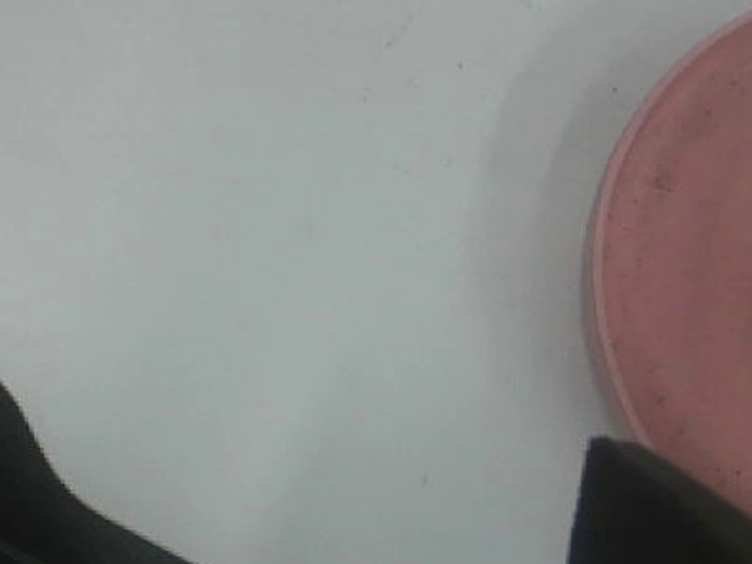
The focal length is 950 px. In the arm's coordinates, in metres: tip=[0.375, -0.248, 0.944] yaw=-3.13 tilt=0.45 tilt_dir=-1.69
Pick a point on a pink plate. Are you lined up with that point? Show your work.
Pink plate: at (739, 204)
Going straight down, the gripper lands at: (221, 409)
Offset right in the image ~ 0.174 m
Offset up in the image ~ 0.069 m
Image right, in the arm's axes = (cos(yaw), sin(yaw)) = (cos(-3.13), sin(-3.13)) = (-1.000, -0.012)
Image up, in the arm's axes = (-sin(yaw), cos(yaw)) = (0.012, -1.000)
Move = offset right * image right + offset up * image up = 0.174 * (-1.000, -0.012) + 0.069 * (0.012, -1.000) = (-0.173, -0.071) m
Goal = tip + move = (0.375, -0.248) + (-0.173, -0.071) = (0.202, -0.319) m
Distance to move = sqrt((-0.173)**2 + (-0.071)**2) = 0.187 m
Lined up (within 0.02 m)? 0.187 >= 0.02, so no
